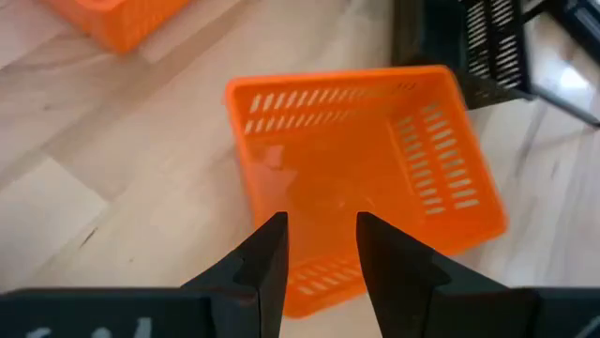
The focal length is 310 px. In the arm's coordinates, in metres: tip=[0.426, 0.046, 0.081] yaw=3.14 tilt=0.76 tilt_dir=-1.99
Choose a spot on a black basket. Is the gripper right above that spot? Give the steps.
Black basket: pixel (461, 34)
Where the gripper would land: (265, 245)
Gap right in the picture ≈ 0.199 m
Gap up in the picture ≈ 0.219 m
Picture right, in the arm's axes = (cos(yaw), sin(yaw)) = (cos(3.14), sin(3.14)) = (-1.000, 0.002)
Picture up, in the arm's axes = (-sin(yaw), cos(yaw)) = (-0.002, -1.000)
Move = gap right · picture right + gap up · picture up = 0.199 · (-1.000, 0.002) + 0.219 · (-0.002, -1.000) = (-0.199, -0.219) m
New position = tip + move = (0.426, 0.046) + (-0.199, -0.219) = (0.227, -0.173) m
Distance to move = √((-0.199)² + (-0.219)²) = 0.296 m
Lined up (within 0.02 m)? 0.296 ≥ 0.02, so no
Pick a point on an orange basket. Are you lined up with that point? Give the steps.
Orange basket: pixel (357, 142)
Where the gripper would land: (265, 245)
Gap right in the picture ≈ 0.067 m
Gap up in the picture ≈ 0.077 m
Picture right, in the arm's axes = (cos(yaw), sin(yaw)) = (cos(3.14), sin(3.14)) = (-1.000, 0.002)
Picture up, in the arm's axes = (-sin(yaw), cos(yaw)) = (-0.002, -1.000)
Move = gap right · picture right + gap up · picture up = 0.067 · (-1.000, 0.002) + 0.077 · (-0.002, -1.000) = (-0.067, -0.077) m
New position = tip + move = (0.426, 0.046) + (-0.067, -0.077) = (0.359, -0.031) m
Distance to move = √((-0.067)² + (-0.077)²) = 0.102 m
Lined up (within 0.02 m)? 0.102 ≥ 0.02, so no
